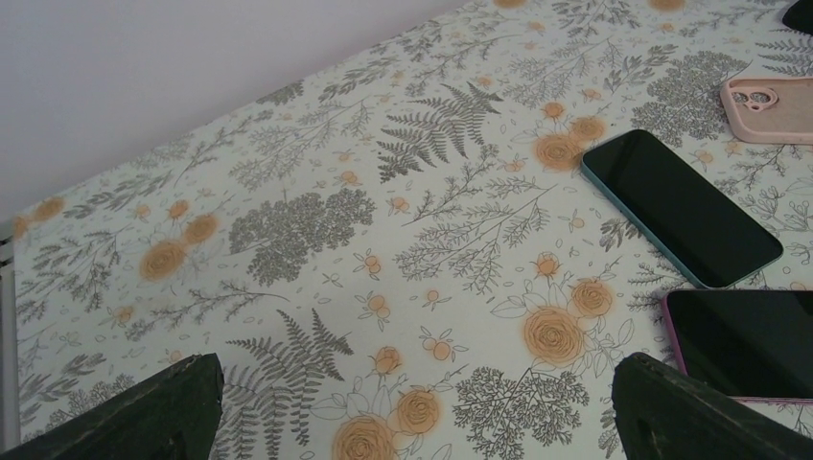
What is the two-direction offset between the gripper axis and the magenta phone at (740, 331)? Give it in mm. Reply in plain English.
To line the gripper up with the magenta phone at (740, 331) in its own frame, it should move 211 mm right and 100 mm down.

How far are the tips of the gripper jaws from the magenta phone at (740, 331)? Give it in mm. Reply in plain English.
The gap between the jaw tips and the magenta phone at (740, 331) is about 274 mm.

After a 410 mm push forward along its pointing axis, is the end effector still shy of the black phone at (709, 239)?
Nope.

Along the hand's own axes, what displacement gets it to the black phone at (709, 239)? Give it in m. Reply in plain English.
In the gripper frame, the offset from the fingertips to the black phone at (709, 239) is 0.218 m right, 0.063 m down and 0.203 m forward.

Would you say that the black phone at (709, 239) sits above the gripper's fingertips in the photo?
Yep.

